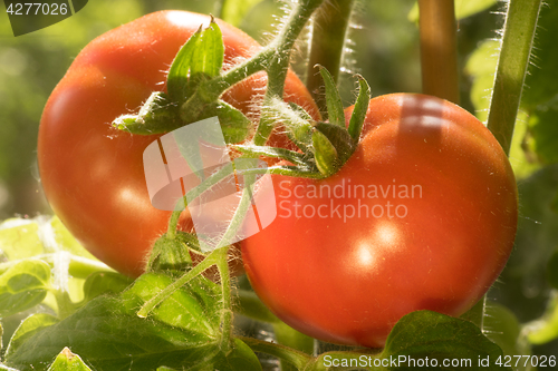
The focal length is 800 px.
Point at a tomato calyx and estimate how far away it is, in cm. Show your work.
Position in the image: (191, 93)
Edge pixels: (150, 134), (223, 45)
Span in pixels = √((223 - 150)² + (134 - 45)²) = 115 px
Actual span ≈ 3.2 cm
Depth = focal length · actual span / span in pixels = 800 · 3.2 / 115 = 22.3 cm
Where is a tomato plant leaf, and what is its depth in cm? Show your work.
Position in the image: (135, 334)
Edge pixels: (8, 357), (218, 316)
Span in pixels = √((218 - 8)² + (357 - 316)²) = 214 px
Actual span ≈ 5.6 cm
Depth = focal length · actual span / span in pixels = 800 · 5.6 / 214 = 20.9 cm
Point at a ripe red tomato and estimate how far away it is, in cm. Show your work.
Position in the image: (114, 156)
Edge pixels: (69, 230), (190, 13)
Span in pixels = √((190 - 69)² + (230 - 13)²) = 248 px
Actual span ≈ 7.1 cm
Depth = focal length · actual span / span in pixels = 800 · 7.1 / 248 = 22.9 cm
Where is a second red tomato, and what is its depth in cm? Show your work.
Position in the image: (390, 225)
Edge pixels: (271, 308), (501, 149)
Span in pixels = √((501 - 271)² + (308 - 149)²) = 280 px
Actual span ≈ 7.0 cm
Depth = focal length · actual span / span in pixels = 800 · 7.0 / 280 = 20.0 cm
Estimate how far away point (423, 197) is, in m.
0.196
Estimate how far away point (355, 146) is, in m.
0.207
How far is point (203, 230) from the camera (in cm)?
22.4
